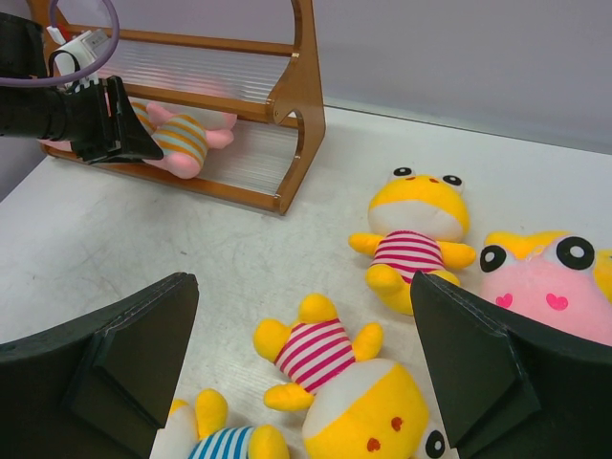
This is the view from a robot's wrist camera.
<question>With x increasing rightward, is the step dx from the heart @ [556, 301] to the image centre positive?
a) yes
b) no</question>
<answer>b) no</answer>
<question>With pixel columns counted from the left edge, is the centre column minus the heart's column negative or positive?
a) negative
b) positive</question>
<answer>a) negative</answer>
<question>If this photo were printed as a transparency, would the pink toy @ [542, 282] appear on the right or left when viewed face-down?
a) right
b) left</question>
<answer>b) left</answer>
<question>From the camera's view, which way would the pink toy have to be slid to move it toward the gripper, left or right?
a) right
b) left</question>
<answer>b) left</answer>
